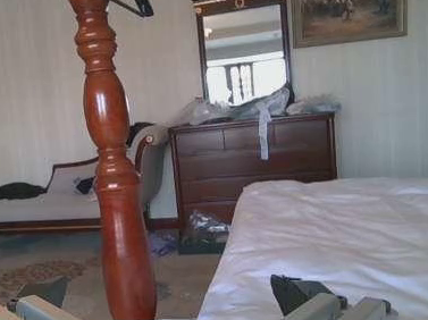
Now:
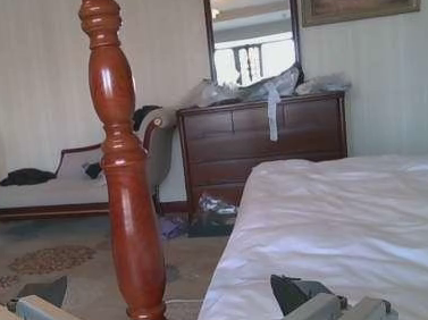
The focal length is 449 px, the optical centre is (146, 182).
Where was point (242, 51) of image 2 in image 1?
[234, 69]
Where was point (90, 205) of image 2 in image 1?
[80, 221]
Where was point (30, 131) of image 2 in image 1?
[21, 145]
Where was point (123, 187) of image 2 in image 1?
[115, 211]
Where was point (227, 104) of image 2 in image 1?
[219, 123]
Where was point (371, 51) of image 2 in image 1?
[360, 73]
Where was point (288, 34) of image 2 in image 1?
[280, 54]
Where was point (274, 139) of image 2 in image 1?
[264, 157]
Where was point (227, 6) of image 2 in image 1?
[220, 25]
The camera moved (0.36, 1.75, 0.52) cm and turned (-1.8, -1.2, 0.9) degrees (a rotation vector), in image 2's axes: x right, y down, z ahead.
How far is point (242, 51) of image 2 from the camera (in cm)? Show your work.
Same point in image 1: (234, 69)
Lens distortion: small
With the camera's turn undone = (234, 69) rotated by (1.8, 1.2, -0.9) degrees = (243, 52)
Parallax in x = 243 - 242 = 1 px, too small to triangulate
Depth by eye ≈ 358.0 cm
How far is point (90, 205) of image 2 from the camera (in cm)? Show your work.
Same point in image 1: (80, 221)
Lens distortion: small
With the camera's turn undone = (80, 221) rotated by (1.8, 1.2, -0.9) degrees = (90, 208)
Parallax in y = 208 - 205 = 3 px, too small to triangulate
Depth by eye ≈ 338.9 cm
